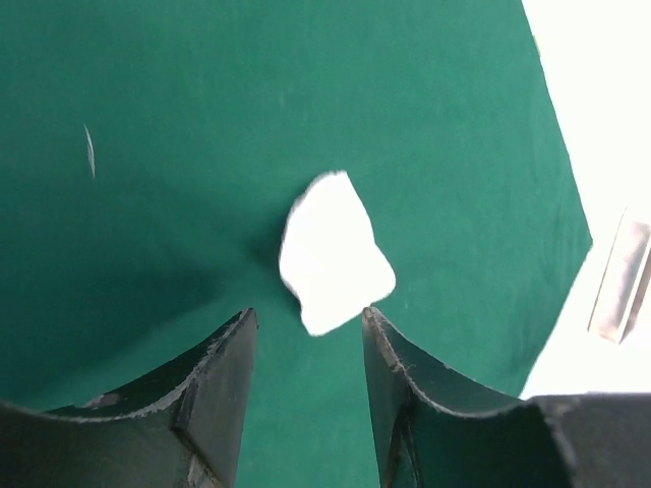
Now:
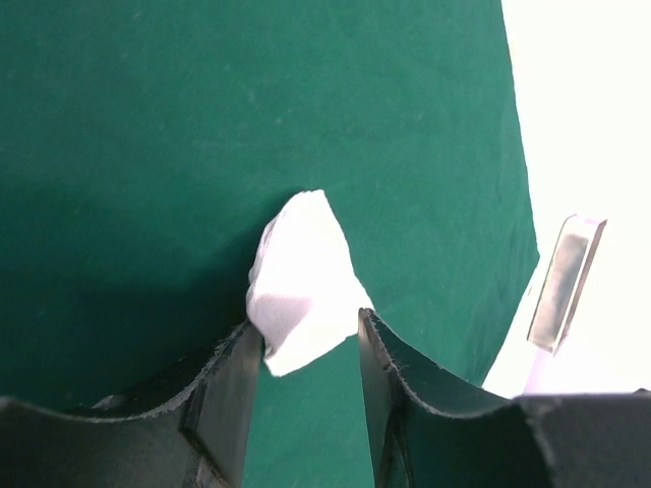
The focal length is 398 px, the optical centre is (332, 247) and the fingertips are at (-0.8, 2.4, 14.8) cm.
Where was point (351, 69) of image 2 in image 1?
[368, 68]
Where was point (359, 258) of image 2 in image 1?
[383, 236]
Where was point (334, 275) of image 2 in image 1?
[357, 250]
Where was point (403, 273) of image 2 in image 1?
[430, 252]
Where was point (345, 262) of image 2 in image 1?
[368, 239]
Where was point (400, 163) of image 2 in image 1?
[421, 148]
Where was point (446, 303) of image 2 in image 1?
[481, 283]
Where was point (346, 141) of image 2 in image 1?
[366, 130]
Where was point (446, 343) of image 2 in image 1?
[484, 324]
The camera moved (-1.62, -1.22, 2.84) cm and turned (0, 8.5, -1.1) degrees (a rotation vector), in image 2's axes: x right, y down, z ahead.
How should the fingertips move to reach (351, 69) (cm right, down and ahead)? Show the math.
Match in image 1: (368, 68)
Lens distortion: small
Corrected for the turn = (368, 68) rotated by (0, -8.5, 1.1) degrees = (312, 69)
Parallax in x = 312 - 351 = -39 px
Pixels from centre = 312 - 332 = -20 px
Depth = (focal length * move right - pixels from centre * move ahead) / parallax = (398 * (-1.62) - (-20) * 2.84) / (-39) = (-644.76 - (-56.8)) / (-39) = -587.96 / (-39) = 15.1 cm
Right of the camera = (x - centre x) * depth / focal length = (351 - 332) * 15.1 / 398 = 0.7 cm
Down from the camera = (y - centre y) * depth / focal length = (69 - 247) * 15.1 / 398 = -6.8 cm
From the fingertips = (right, down, depth) - fingertips = (0.7, -6.8, 15.1) - (-0.8, 2.4, 14.8) = (1.5, -9.2, 0.3) cm
Between the fingers? no
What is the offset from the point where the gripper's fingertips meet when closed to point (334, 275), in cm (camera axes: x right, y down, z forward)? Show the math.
Match in image 1: (357, 250)
Lens distortion: small
Corrected for the turn = (357, 250) rotated by (0, -8.5, 1.1) degrees = (298, 250)
Parallax in x = 298 - 334 = -36 px
Pixels from centre = 298 - 332 = -34 px
Depth = (focal length * move right - pixels from centre * move ahead) / parallax = (398 * (-1.62) - (-34) * 2.84) / (-36) = (-644.76 - (-96.56)) / (-36) = -548.2 / (-36) = 15.2 cm
Right of the camera = (x - centre x) * depth / focal length = (334 - 332) * 15.2 / 398 = 0.1 cm
Down from the camera = (y - centre y) * depth / focal length = (275 - 247) * 15.2 / 398 = 1.1 cm
From the fingertips = (right, down, depth) - fingertips = (0.1, 1.1, 15.2) - (-0.8, 2.4, 14.8) = (0.9, -1.3, 0.4) cm
Between the fingers? maybe
